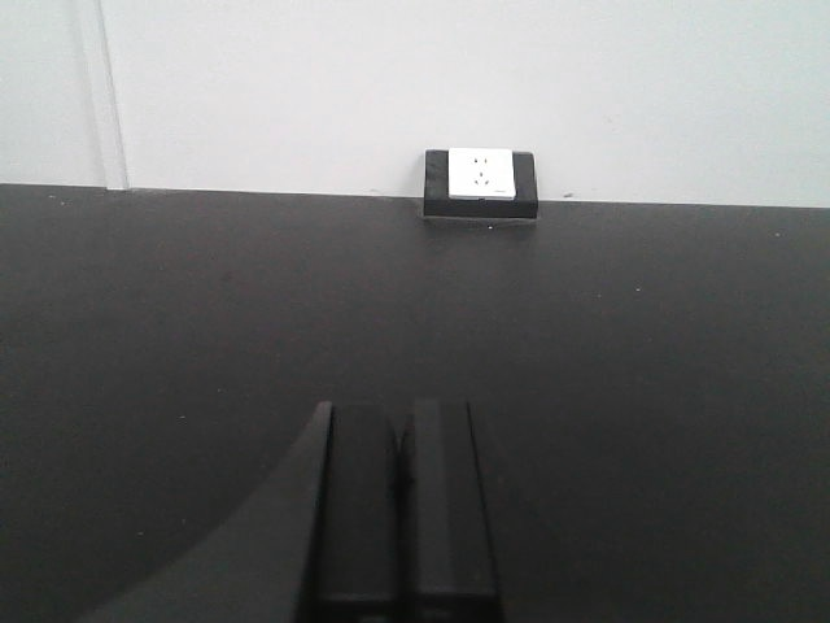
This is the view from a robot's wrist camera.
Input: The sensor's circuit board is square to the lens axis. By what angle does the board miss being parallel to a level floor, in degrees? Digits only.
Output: 64
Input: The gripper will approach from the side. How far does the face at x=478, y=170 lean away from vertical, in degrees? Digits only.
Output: 58
